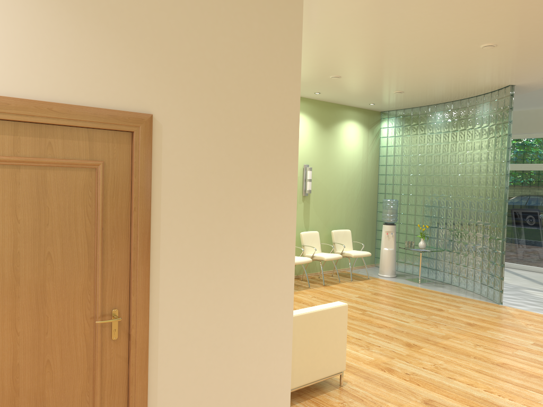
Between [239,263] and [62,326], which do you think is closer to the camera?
[62,326]

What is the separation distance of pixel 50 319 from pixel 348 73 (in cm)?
549

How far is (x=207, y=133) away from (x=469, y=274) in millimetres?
6882

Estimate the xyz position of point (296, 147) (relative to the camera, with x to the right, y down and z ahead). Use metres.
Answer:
(0.16, -0.37, 3.06)

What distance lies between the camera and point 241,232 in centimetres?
282

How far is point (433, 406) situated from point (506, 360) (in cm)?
155

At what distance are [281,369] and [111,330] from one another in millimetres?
1223

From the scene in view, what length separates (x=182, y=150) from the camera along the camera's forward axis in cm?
254

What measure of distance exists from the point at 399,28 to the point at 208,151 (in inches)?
118

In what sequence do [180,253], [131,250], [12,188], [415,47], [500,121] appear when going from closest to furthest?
[12,188]
[131,250]
[180,253]
[415,47]
[500,121]

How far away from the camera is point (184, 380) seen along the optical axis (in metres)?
2.63

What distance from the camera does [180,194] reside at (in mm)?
2542

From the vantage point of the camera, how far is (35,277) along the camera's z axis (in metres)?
2.11

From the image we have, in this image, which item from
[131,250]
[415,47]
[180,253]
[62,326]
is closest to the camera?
[62,326]

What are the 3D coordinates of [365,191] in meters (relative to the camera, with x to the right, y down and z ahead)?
(1.97, -0.25, 9.91)

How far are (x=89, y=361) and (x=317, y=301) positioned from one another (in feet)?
16.7

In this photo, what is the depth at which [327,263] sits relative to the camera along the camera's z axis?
367 inches

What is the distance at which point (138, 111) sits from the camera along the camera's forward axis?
237 cm

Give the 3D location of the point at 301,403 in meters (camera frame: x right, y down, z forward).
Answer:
(0.25, 1.63, 3.82)

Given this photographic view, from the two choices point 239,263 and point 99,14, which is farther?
point 239,263

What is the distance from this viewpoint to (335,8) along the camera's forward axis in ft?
13.7

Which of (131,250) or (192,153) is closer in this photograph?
(131,250)

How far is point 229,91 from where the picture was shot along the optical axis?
107 inches
